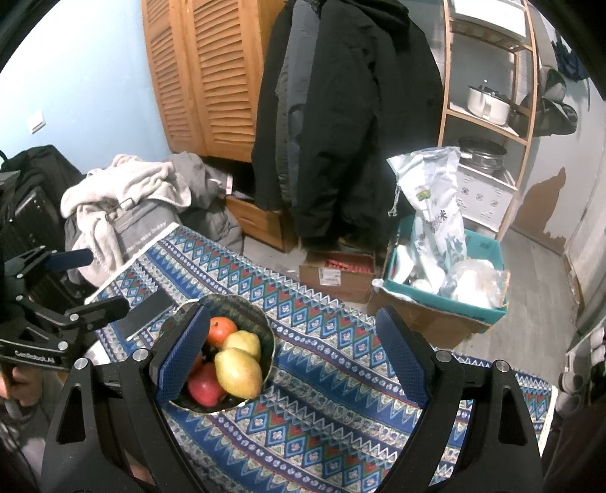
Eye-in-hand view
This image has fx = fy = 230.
[INFO] farther one between the bowl near x=265, y=334 and the spot at pixel x=458, y=123: The spot at pixel x=458, y=123
[INFO] 3D distance between the bowl near x=265, y=334 and the spot at pixel x=378, y=249: 60.8cm
[INFO] distance camera to the dark phone-like slab near x=148, y=309: 45.9cm
[INFO] viewer distance to the spot at pixel x=201, y=220: 94.6cm
[INFO] the fruit near x=239, y=372-to-spot at pixel x=445, y=283 depth gap: 21.2cm
